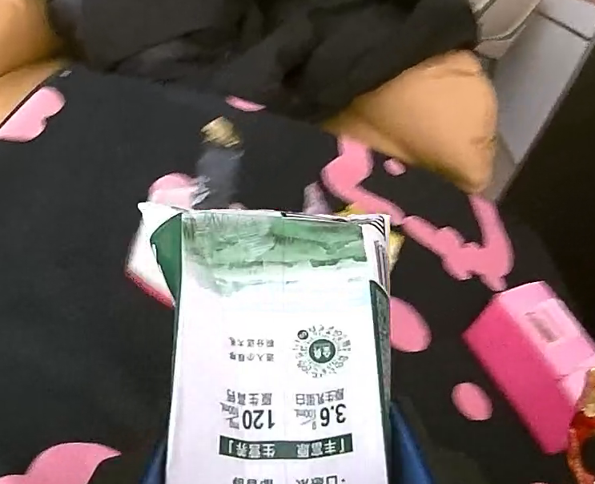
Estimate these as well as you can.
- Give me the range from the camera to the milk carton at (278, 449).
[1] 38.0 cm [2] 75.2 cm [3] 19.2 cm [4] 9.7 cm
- 4
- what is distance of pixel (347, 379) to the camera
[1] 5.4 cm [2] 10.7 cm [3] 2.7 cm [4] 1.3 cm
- 2
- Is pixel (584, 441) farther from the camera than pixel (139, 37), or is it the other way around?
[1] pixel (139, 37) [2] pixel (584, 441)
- 1
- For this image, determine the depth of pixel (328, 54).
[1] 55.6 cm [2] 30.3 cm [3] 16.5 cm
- 1
